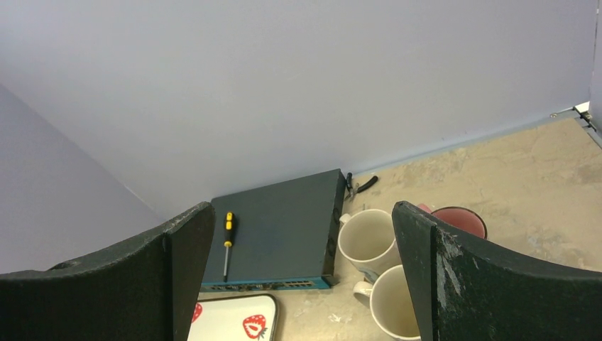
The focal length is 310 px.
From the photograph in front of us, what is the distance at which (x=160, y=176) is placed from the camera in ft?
3.029

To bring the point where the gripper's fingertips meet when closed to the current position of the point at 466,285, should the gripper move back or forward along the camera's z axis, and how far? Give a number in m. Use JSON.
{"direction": "back", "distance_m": 0.067}

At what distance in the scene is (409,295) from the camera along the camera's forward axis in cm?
42.4

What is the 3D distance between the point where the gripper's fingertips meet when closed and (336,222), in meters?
0.539

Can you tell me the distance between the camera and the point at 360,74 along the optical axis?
0.627 m

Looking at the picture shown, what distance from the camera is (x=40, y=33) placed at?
0.661 meters

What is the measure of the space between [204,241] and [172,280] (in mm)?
33

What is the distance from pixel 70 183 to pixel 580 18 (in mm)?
1187

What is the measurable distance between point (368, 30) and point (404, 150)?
0.965 feet

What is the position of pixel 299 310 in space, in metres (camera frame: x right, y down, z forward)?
(-0.013, 0.261, 0.594)

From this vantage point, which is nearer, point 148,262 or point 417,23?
point 148,262

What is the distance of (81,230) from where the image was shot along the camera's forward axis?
2.715 feet

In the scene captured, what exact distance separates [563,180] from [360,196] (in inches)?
14.72

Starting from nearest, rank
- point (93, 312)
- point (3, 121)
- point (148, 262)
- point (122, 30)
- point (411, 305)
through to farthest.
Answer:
point (93, 312) < point (148, 262) < point (411, 305) < point (122, 30) < point (3, 121)

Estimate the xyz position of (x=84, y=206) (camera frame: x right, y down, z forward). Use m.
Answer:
(-0.621, 0.086, 0.853)

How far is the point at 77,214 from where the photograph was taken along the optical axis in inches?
32.67

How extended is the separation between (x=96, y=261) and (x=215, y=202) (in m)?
0.894

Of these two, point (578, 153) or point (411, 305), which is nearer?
point (411, 305)

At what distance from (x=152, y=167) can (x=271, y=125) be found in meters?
0.414

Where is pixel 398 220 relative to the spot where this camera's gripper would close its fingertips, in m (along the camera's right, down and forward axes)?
(0.044, 0.006, -0.007)

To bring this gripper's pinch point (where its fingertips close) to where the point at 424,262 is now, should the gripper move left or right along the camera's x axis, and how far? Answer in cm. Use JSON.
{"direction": "right", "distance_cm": 4.4}

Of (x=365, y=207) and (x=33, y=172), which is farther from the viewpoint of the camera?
(x=33, y=172)

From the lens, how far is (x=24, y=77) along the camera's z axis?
74.3 centimetres

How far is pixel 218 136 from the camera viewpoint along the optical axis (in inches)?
31.03

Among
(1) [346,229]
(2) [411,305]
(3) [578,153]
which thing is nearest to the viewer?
(2) [411,305]

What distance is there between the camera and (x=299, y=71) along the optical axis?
64.0cm

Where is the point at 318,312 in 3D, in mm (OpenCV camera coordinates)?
(21, 255, 571)
